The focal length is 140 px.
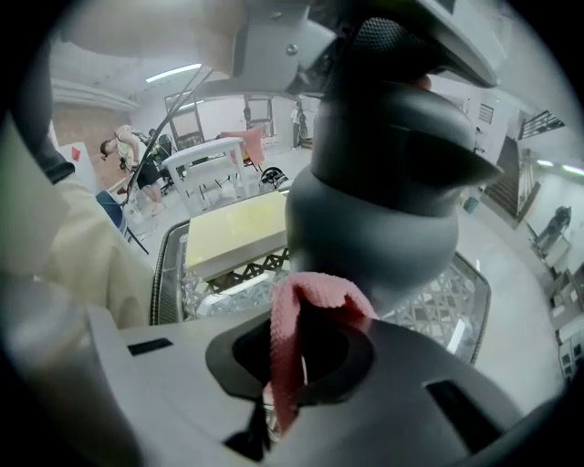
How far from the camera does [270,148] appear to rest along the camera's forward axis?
4453 millimetres

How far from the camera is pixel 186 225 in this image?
12.67 inches

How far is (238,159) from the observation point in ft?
3.10

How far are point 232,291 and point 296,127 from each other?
215.66 inches

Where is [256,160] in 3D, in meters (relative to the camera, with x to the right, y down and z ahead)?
(-0.612, -1.166, 2.004)

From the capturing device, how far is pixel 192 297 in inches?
7.61

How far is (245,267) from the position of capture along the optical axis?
239mm

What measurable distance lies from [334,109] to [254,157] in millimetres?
2253

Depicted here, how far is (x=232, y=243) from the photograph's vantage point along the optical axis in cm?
20.7

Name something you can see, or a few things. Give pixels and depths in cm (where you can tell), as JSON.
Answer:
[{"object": "dark grey rounded kettle", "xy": [383, 200]}, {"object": "pink ribbed cloth", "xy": [287, 329], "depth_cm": 9.2}]

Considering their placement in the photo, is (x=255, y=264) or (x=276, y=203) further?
(x=276, y=203)

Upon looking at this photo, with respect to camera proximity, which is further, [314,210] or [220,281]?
[220,281]

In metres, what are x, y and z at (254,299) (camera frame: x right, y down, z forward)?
(-0.065, 0.103, 0.201)

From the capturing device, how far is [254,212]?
0.27 meters

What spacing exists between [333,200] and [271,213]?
18.1 centimetres

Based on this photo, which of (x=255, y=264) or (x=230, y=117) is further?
(x=230, y=117)

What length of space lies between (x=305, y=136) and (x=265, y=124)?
1642 millimetres

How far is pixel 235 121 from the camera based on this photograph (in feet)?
12.05
